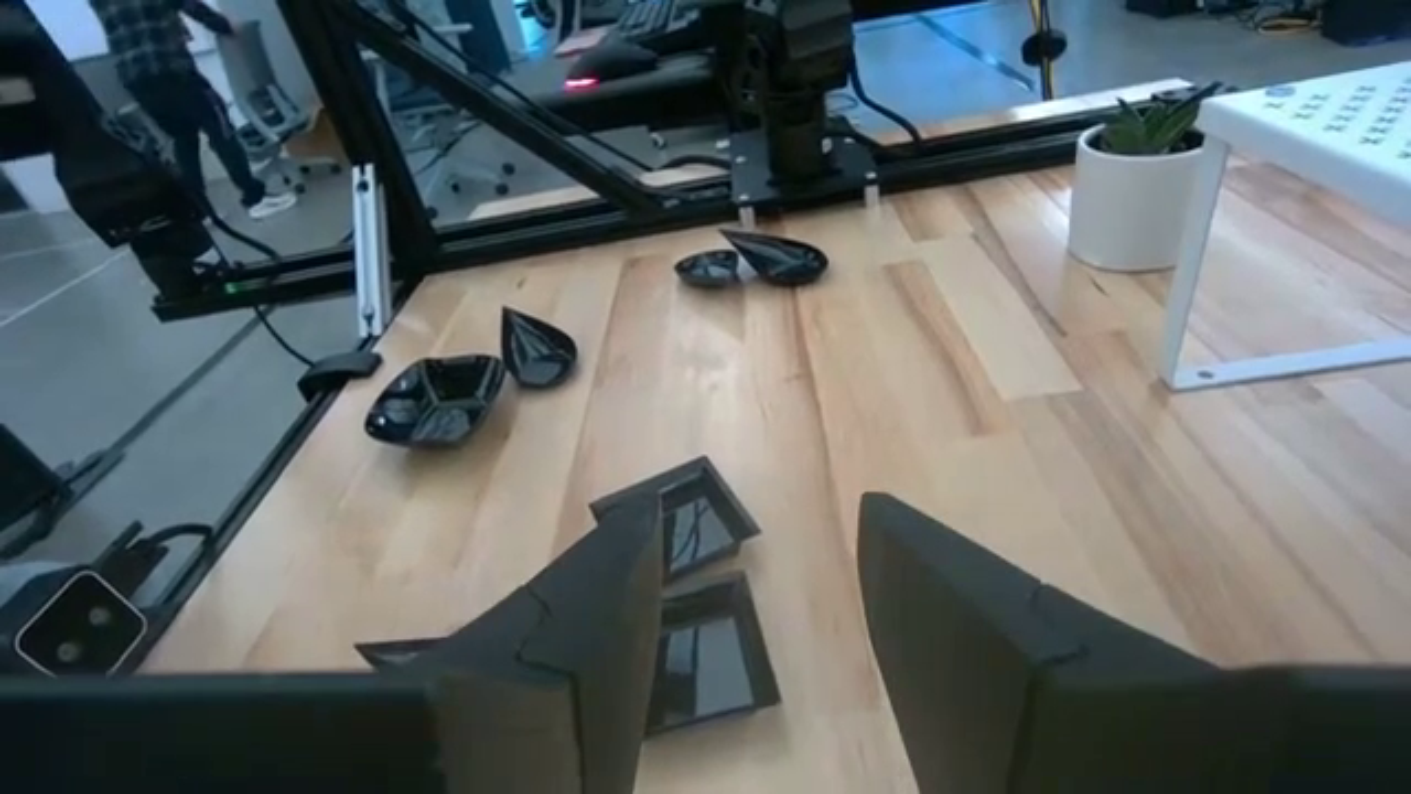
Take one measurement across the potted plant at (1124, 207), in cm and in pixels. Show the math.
Real span ≈ 9.8 cm
Edge pixels: (1109, 268), (1151, 106)
Apparent span = √((1151 - 1109)² + (268 - 106)²) = 167 px
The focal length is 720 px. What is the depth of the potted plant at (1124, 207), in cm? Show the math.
Depth = focal length × real span / apparent span = 720 × 9.8 / 167 = 42.3 cm
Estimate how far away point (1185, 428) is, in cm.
33.4
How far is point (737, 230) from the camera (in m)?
0.624
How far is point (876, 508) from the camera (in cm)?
10.0
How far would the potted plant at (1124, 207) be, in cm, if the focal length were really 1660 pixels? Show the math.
Depth = focal length × real span / apparent span = 1660 × 9.8 / 167 = 97.4 cm
